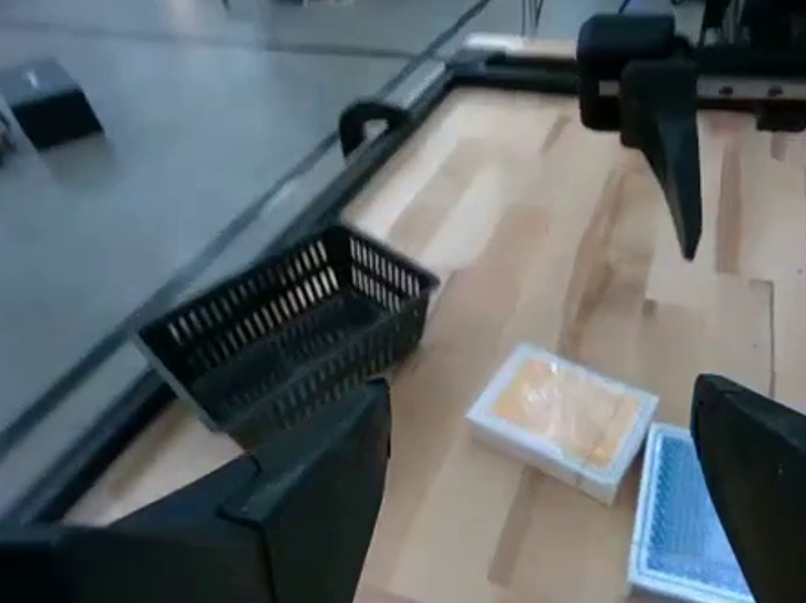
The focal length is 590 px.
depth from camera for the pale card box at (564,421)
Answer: 33 cm
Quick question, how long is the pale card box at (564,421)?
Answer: 9 cm
